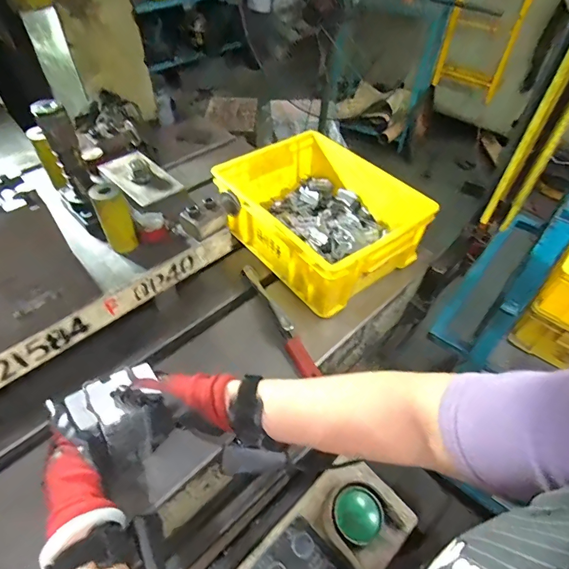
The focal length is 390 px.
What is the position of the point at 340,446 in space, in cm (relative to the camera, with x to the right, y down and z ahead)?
(5.4, 15.6, 37.5)

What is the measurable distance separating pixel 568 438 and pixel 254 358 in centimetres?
44.9

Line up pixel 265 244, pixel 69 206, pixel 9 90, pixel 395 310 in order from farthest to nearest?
pixel 9 90 → pixel 395 310 → pixel 265 244 → pixel 69 206

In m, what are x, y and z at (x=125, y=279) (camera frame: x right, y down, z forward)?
(-0.220, -0.006, 0.541)

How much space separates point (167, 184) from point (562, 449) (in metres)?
0.602

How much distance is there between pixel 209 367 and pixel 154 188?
30.4 cm

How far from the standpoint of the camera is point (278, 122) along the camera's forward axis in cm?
221.8

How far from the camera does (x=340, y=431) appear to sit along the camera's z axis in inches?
14.54

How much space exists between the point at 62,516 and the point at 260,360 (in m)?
0.331

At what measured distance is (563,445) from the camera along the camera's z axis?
0.783ft

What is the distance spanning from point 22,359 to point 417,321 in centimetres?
70.6

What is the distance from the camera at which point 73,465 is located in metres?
0.366

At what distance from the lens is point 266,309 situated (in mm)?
670

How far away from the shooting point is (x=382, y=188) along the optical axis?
743 millimetres

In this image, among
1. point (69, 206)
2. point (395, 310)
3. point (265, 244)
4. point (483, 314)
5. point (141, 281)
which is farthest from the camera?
point (483, 314)

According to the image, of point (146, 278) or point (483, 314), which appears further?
point (483, 314)

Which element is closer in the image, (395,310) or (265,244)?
(265,244)

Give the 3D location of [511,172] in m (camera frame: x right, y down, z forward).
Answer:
(0.379, -0.187, 0.652)

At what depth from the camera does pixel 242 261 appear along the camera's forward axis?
2.392ft

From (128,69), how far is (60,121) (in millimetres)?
519

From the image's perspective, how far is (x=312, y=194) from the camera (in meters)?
0.831

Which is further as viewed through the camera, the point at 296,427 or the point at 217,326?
the point at 217,326

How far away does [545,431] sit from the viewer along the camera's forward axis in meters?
0.244
